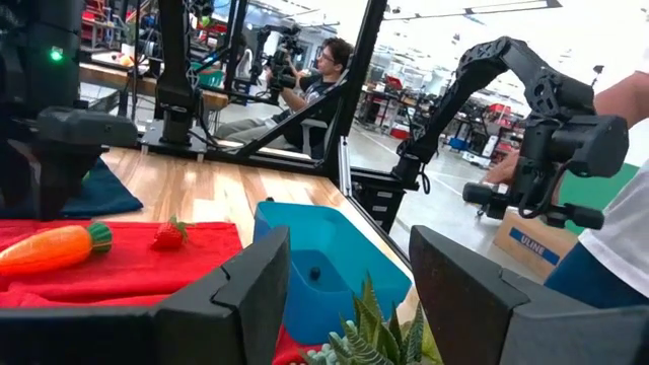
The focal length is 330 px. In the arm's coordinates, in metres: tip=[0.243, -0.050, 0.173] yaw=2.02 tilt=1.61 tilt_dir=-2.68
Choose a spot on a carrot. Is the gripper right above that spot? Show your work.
Carrot: at (59, 247)
Spot straight below the gripper: below the image
Gap right in the image ≈ -0.230 m
Gap up in the image ≈ 0.177 m
Image right, in the arm's axes = (cos(yaw), sin(yaw)) = (cos(2.02), sin(2.02)) = (-0.434, 0.901)
Image up, in the arm's axes = (-sin(yaw), cos(yaw)) = (-0.901, -0.434)
Move = gap right × image right + gap up × image up = -0.230 × (-0.434, 0.901) + 0.177 × (-0.901, -0.434) = (-0.060, -0.284) m
New position = tip + move = (0.243, -0.050) + (-0.060, -0.284) = (0.183, -0.334) m
Length of the move = √((-0.060)² + (-0.284)²) = 0.290 m
Lined up (within 0.02 m)? 0.290 ≥ 0.02, so no
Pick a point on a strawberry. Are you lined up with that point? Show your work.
Strawberry: at (169, 238)
Spot straight below the gripper: below the image
Gap right in the image ≈ -0.158 m
Gap up in the image ≈ 0.256 m
Image right, in the arm's axes = (cos(yaw), sin(yaw)) = (cos(2.02), sin(2.02)) = (-0.434, 0.901)
Image up, in the arm's axes = (-sin(yaw), cos(yaw)) = (-0.901, -0.434)
Move = gap right × image right + gap up × image up = -0.158 × (-0.434, 0.901) + 0.256 × (-0.901, -0.434) = (-0.162, -0.253) m
New position = tip + move = (0.243, -0.050) + (-0.162, -0.253) = (0.081, -0.303) m
Length of the move = √((-0.162)² + (-0.253)²) = 0.300 m
Lined up (within 0.02 m)? 0.300 ≥ 0.02, so no
